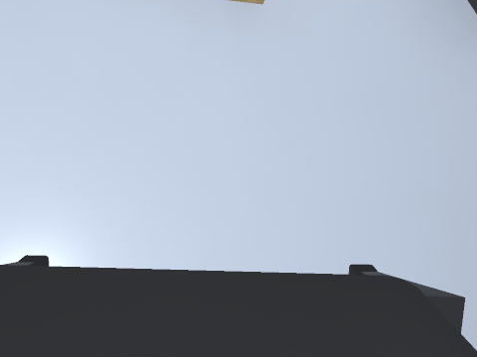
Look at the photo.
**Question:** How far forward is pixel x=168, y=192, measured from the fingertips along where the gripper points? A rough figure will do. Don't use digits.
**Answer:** One hundred twelve millimetres

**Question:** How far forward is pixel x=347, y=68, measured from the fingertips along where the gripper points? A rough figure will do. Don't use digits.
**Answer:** One hundred thirteen millimetres

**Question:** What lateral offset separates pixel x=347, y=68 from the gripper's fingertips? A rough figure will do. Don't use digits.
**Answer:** Right seventy-nine millimetres

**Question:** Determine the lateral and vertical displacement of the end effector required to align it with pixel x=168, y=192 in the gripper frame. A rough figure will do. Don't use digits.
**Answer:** Left twenty-seven millimetres, then up two millimetres

